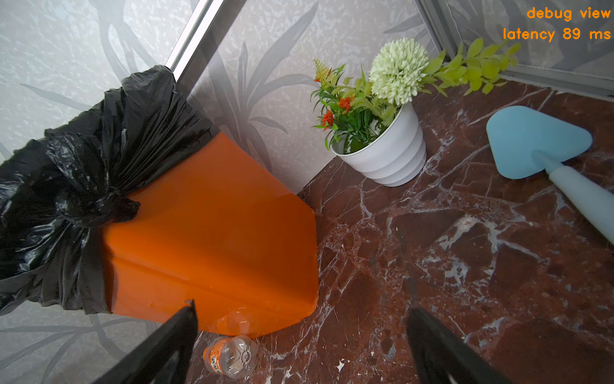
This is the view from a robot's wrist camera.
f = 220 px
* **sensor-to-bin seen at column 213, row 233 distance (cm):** 27.7
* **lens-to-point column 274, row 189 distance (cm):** 42.8
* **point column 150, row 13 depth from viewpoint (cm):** 39.3
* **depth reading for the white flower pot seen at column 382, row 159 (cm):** 30.9
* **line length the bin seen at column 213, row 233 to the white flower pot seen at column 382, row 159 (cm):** 25.0
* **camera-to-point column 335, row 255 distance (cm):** 39.5
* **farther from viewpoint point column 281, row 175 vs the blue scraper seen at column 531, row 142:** point column 281, row 175
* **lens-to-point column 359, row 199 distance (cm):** 42.0
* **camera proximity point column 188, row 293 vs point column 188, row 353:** point column 188, row 353
